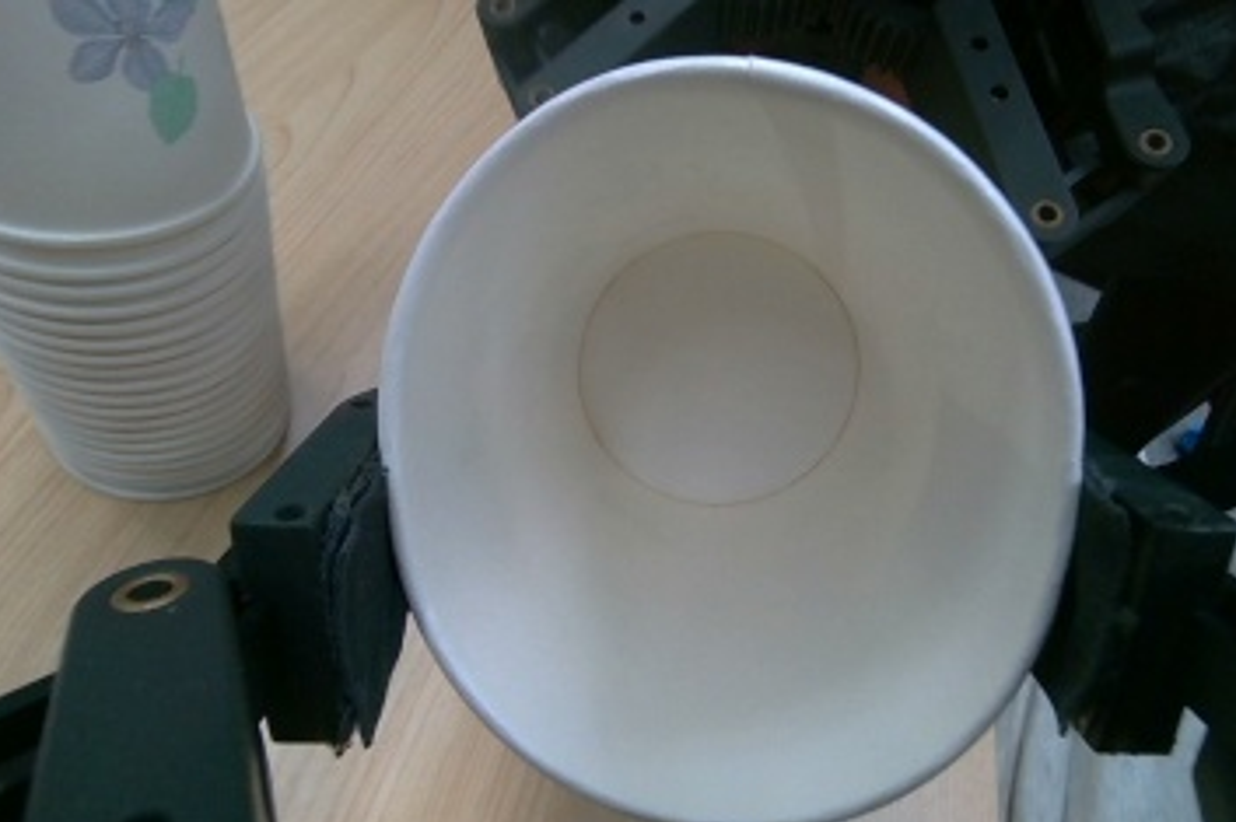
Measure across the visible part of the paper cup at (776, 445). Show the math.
Actual size ≈ 7.0 cm
Edge pixels: (383, 445), (1080, 445)
Size in the image = 1080 − 383 = 697 px
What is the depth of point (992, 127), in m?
0.124
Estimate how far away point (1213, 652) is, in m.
0.065
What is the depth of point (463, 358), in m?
0.087
